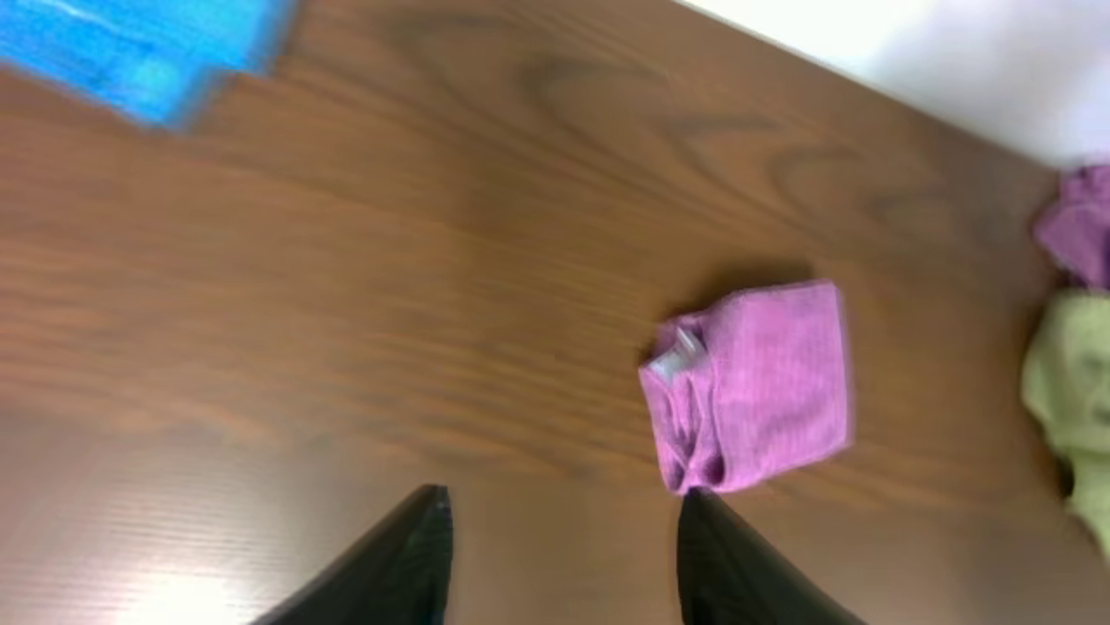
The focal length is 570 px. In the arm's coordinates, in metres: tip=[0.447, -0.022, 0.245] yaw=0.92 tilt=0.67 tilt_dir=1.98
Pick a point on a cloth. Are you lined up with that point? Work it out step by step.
Cloth: at (746, 372)
Spot straight below the gripper: (400, 416)
Gap right in the picture ≈ 0.214 m
Gap up in the picture ≈ 0.029 m
Picture right, in the arm's axes = (cos(yaw), sin(yaw)) = (cos(0.92), sin(0.92)) = (0.606, 0.796)
Picture up, in the arm's axes = (-sin(yaw), cos(yaw)) = (-0.796, 0.606)
Move = gap right × picture right + gap up × picture up = 0.214 × (0.606, 0.796) + 0.029 × (-0.796, 0.606) = (0.107, 0.188) m
Target = tip + move = (0.447, -0.022) + (0.107, 0.188) = (0.554, 0.166) m
Distance to move = √(0.107² + 0.188²) = 0.216 m
Lined up (within 0.02 m)? 0.216 ≥ 0.02, so no
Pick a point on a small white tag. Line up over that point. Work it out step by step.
Small white tag: at (684, 355)
Spot straight below the gripper: (400, 416)
Gap right in the picture ≈ 0.172 m
Gap up in the picture ≈ 0.039 m
Picture right, in the arm's axes = (cos(yaw), sin(yaw)) = (cos(0.92), sin(0.92)) = (0.606, 0.796)
Picture up, in the arm's axes = (-sin(yaw), cos(yaw)) = (-0.796, 0.606)
Move = gap right × picture right + gap up × picture up = 0.172 × (0.606, 0.796) + 0.039 × (-0.796, 0.606) = (0.073, 0.161) m
Target = tip + move = (0.447, -0.022) + (0.073, 0.161) = (0.520, 0.139) m
Distance to move = √(0.073² + 0.161²) = 0.177 m
Already lined up (within 0.02 m)? 0.177 ≥ 0.02, so no
